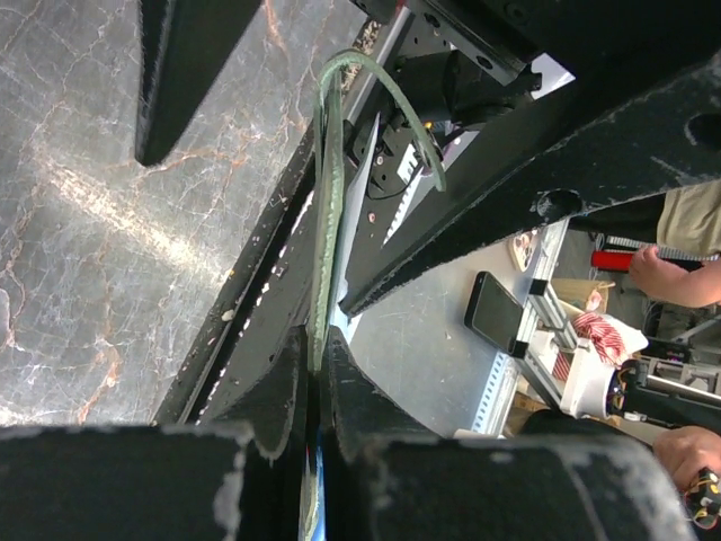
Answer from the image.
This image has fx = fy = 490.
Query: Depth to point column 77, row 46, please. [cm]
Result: 26.4 centimetres.
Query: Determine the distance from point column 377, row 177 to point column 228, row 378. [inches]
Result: 9.2 inches.
